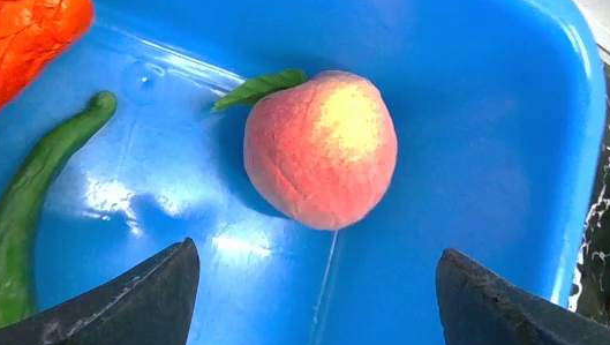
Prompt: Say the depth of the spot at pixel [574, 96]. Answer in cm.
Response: 18.6 centimeters

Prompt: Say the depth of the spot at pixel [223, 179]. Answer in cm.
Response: 25.0 centimeters

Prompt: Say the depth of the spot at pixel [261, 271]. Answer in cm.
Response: 25.7 centimeters

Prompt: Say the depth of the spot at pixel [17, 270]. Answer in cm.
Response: 19.0 centimeters

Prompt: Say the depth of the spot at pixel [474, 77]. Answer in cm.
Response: 21.4 centimeters

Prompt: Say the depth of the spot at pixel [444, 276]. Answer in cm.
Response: 13.8 centimeters

